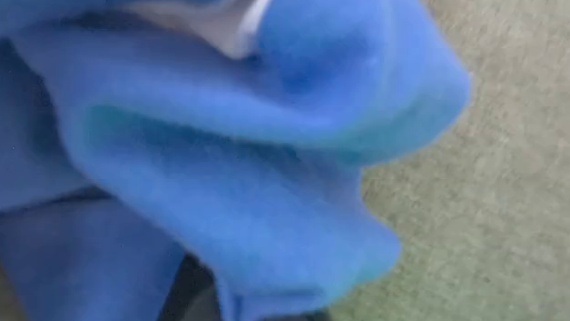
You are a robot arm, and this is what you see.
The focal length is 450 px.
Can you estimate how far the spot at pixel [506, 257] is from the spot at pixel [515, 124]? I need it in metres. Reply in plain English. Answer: 0.040 metres or so.
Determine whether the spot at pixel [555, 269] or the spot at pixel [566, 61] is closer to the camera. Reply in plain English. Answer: The spot at pixel [555, 269] is closest.
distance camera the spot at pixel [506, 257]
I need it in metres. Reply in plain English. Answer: Approximately 0.125 metres.
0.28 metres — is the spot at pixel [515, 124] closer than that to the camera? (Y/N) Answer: Y
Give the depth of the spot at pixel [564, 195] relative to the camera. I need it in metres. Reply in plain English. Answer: That's 0.134 metres.
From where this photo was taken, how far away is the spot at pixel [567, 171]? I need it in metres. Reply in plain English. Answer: I'd say 0.136 metres.
